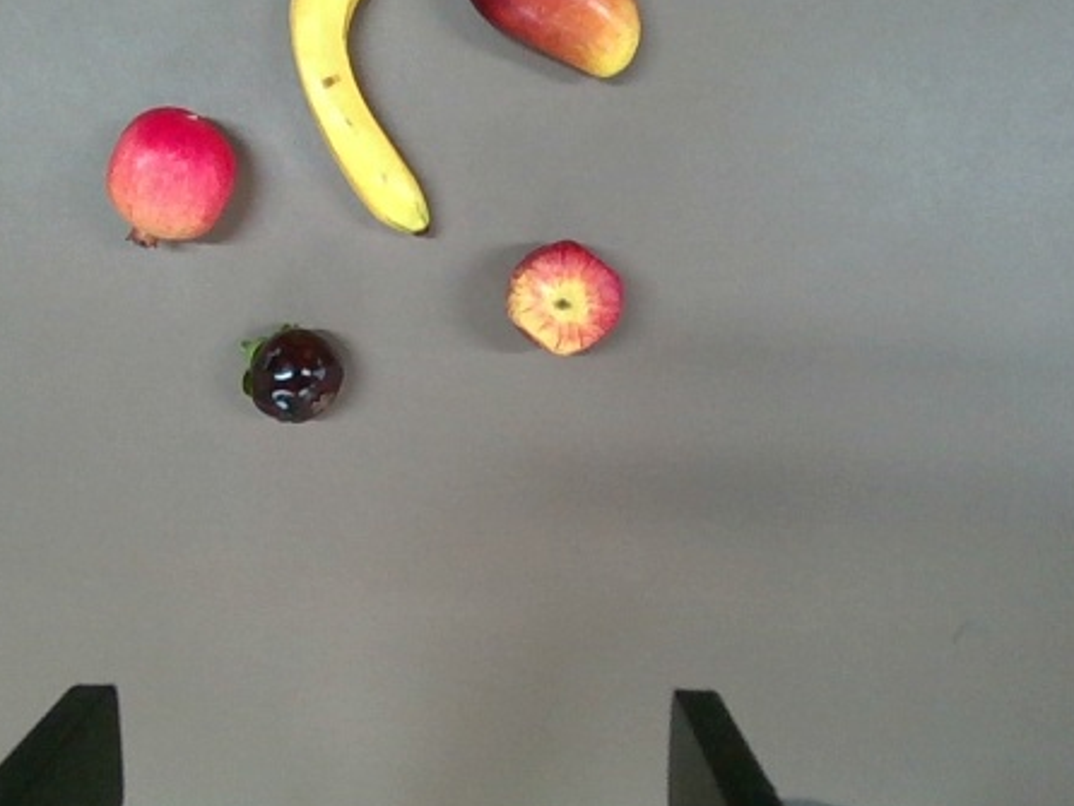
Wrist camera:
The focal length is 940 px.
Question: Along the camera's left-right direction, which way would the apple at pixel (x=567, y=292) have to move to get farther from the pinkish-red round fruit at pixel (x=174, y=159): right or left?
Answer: right

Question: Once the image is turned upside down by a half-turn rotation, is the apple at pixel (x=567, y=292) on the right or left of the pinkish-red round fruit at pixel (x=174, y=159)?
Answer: left

